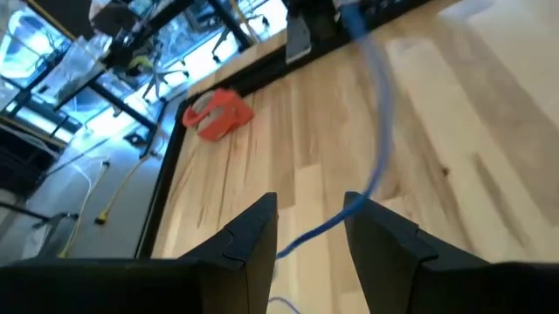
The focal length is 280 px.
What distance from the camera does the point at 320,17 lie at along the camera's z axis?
0.468 meters

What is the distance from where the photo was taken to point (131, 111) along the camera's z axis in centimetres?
279.2

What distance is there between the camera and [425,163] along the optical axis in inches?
11.39

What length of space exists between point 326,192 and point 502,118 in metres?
0.192

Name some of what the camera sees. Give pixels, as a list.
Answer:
- cord [384, 140]

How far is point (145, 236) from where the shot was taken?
1.558 feet

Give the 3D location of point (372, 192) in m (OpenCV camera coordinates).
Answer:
(0.098, 0.035, 0.305)

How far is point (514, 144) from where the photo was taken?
0.253m

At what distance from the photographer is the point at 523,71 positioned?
28.4 cm

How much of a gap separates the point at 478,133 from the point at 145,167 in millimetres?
2791

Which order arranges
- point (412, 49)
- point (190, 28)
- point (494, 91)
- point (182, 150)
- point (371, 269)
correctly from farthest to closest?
point (190, 28) > point (182, 150) > point (412, 49) > point (494, 91) > point (371, 269)

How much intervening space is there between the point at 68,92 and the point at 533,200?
2.717m

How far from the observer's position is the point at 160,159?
257.5 centimetres

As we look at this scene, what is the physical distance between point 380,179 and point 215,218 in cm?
24.7

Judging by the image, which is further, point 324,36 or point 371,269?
point 324,36

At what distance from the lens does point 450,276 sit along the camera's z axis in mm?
48

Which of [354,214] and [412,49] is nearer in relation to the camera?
[354,214]

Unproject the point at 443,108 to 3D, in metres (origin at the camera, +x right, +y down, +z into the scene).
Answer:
(0.179, -0.057, 0.311)
